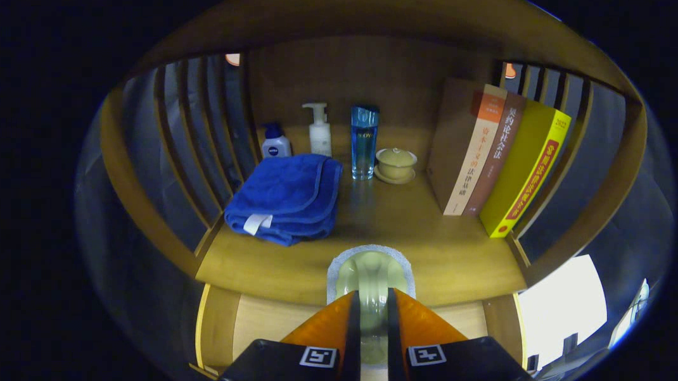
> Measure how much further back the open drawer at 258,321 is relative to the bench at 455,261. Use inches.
about 1.7 inches
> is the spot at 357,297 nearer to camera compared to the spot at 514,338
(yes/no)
yes
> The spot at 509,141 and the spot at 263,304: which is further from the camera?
the spot at 263,304
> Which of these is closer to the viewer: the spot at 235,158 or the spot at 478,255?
the spot at 478,255
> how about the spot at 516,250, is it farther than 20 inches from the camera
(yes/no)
no
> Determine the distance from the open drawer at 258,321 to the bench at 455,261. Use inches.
about 15.2 inches
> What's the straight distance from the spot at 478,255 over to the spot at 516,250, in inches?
about 3.2 inches
